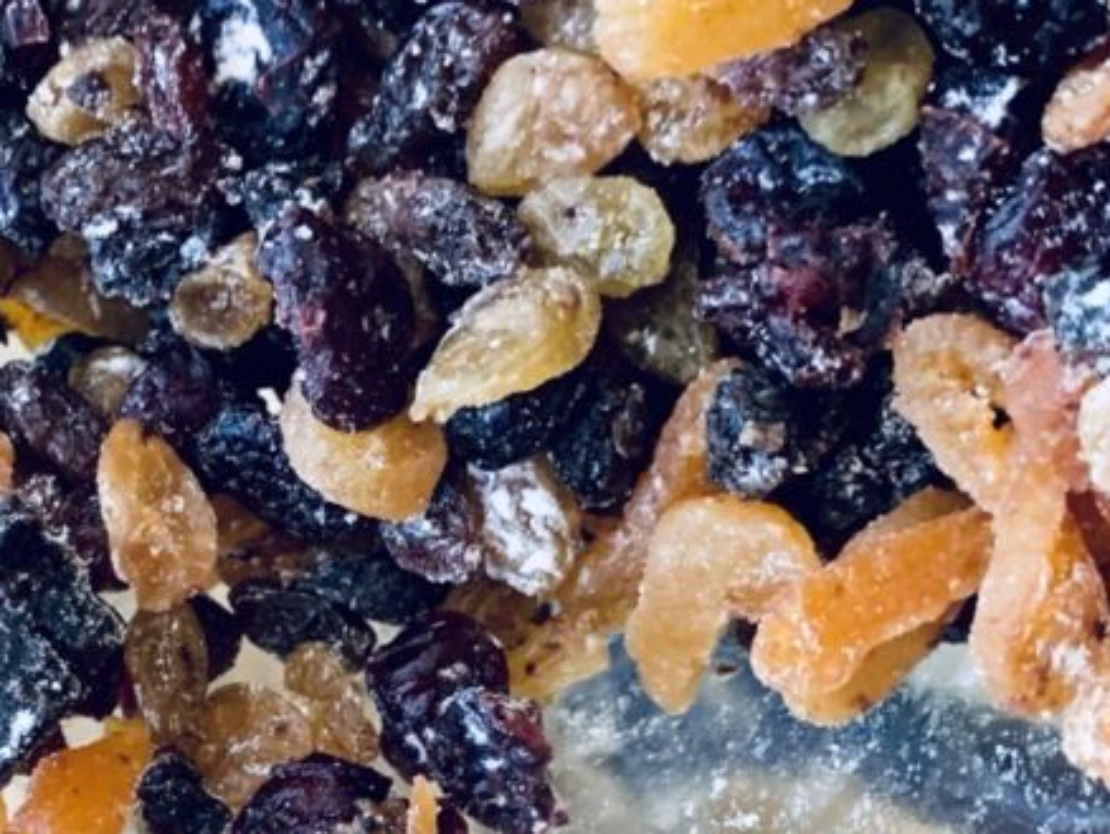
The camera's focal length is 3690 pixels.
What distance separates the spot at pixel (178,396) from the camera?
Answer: About 11.4 inches.
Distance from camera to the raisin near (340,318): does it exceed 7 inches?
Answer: yep
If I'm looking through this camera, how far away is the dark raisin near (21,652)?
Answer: About 11.3 inches from the camera.
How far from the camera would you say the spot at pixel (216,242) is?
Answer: 11.1 inches or so.
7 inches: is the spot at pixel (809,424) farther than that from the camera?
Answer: yep
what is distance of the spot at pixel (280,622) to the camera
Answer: The spot at pixel (280,622) sits about 11.9 inches away.
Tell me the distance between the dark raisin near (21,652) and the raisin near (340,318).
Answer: It's about 1.5 inches.
